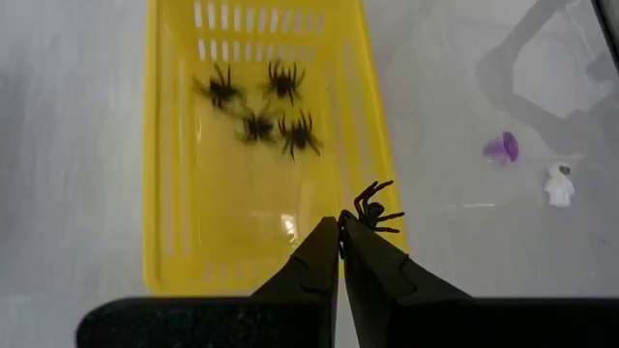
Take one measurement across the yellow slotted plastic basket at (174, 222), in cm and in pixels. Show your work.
Real size: about 11.3 cm
Edges: (143, 147), (390, 147)
Size in the image = 390 - 143 = 247 px
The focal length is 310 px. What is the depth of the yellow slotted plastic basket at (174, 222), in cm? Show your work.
Depth = focal length * real size / size in the image = 310 * 11.3 / 247 = 14.2 cm
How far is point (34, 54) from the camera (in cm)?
18.3
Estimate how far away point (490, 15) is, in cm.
28.5
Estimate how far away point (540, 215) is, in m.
0.24
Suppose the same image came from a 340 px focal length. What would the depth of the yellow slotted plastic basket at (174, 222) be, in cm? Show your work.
Depth = focal length * real size / size in the image = 340 * 11.3 / 247 = 15.6 cm
